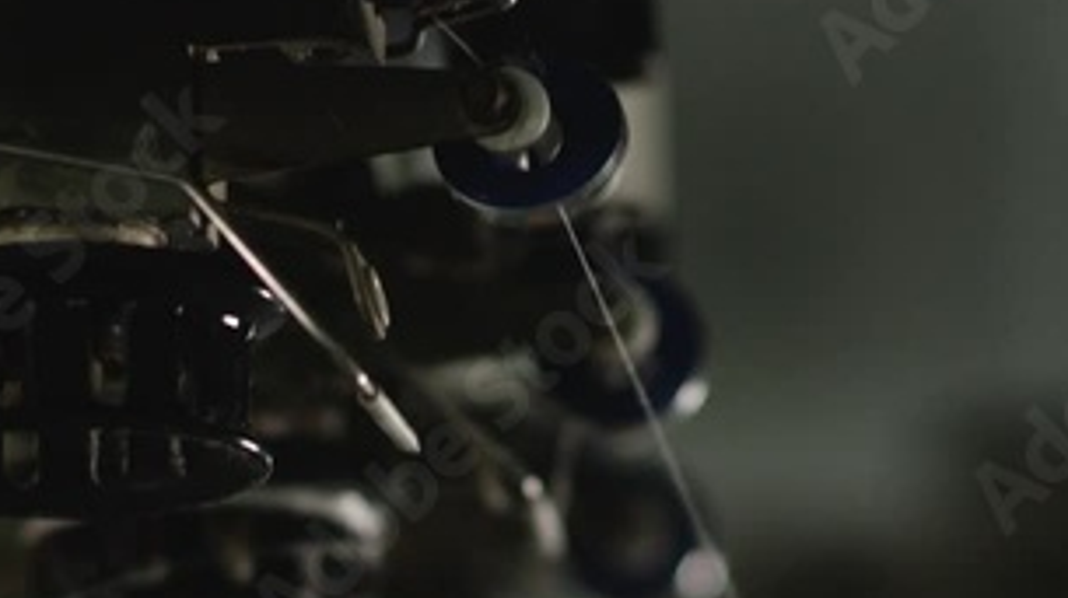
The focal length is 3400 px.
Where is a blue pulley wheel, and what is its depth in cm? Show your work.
Location: (544, 148)
Endpoints: (460, 197), (621, 103)
Size in pixels = sqrt((621 - 460)**2 + (197 - 103)**2) = 186 px
Physical size ~ 2.3 cm
Distance from the camera = focal length * physical size / size in pixels = 3400 * 2.3 / 186 = 42.0 cm
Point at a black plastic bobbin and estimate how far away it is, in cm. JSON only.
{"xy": [61, 379], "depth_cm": 41.7}
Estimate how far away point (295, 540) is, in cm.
53.6
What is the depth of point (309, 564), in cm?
54.1
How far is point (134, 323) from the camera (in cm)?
42.0
